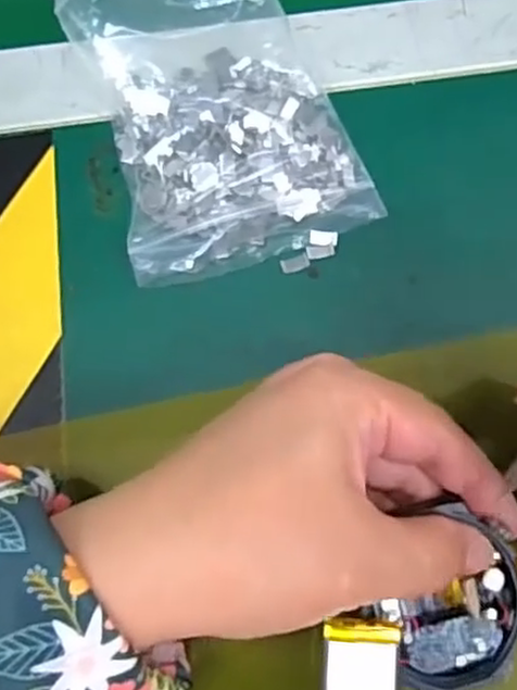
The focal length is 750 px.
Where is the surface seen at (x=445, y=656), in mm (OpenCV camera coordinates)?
(55, 90, 232)

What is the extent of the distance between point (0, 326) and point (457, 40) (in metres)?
0.220

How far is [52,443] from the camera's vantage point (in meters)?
0.272

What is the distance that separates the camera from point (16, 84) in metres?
0.318

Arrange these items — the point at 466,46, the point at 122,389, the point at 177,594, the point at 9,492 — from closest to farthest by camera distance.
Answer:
the point at 177,594 → the point at 9,492 → the point at 122,389 → the point at 466,46

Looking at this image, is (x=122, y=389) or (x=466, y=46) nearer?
(x=122, y=389)

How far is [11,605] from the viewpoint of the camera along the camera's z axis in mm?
183

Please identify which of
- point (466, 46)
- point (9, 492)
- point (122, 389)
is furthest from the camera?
point (466, 46)

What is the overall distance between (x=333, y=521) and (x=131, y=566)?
0.050 meters

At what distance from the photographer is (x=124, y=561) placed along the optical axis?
18.5 cm

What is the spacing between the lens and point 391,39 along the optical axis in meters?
0.309

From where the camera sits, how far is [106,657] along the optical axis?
0.185m

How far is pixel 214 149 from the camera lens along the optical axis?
0.950 ft

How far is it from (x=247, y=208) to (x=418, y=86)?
0.093 metres

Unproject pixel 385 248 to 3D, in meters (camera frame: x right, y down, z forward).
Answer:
(0.049, -0.038, 0.289)

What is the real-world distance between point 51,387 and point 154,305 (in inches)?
1.83

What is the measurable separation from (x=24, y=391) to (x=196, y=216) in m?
0.088

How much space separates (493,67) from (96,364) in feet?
0.667

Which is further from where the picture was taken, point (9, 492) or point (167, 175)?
point (167, 175)

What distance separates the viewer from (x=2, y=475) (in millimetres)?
214

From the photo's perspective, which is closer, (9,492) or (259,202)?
(9,492)

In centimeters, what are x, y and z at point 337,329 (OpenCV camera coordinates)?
(3.0, -0.6, 28.5)

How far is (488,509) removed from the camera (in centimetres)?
23.2
